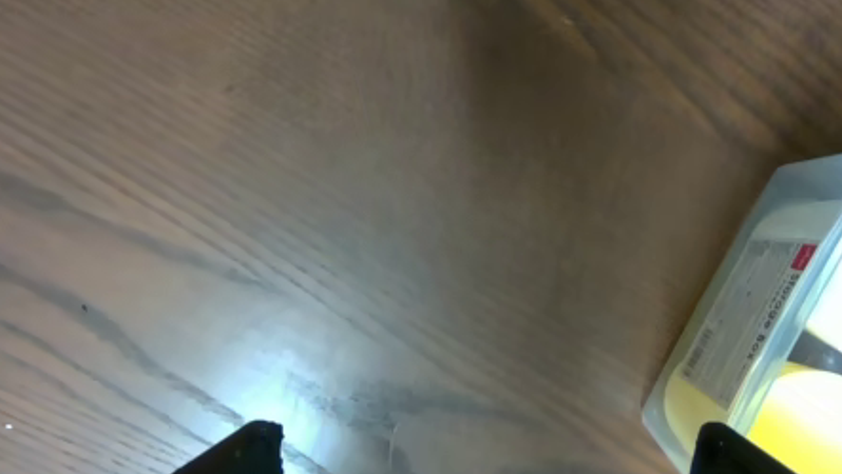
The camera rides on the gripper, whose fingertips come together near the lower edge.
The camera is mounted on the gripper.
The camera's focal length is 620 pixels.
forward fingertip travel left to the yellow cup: 4.9 in.
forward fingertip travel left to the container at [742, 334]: 6.0 in.
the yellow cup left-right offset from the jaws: Right 5.7 in.
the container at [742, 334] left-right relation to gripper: Right.
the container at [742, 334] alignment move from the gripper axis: Right 4.6 in / down 3.3 in.
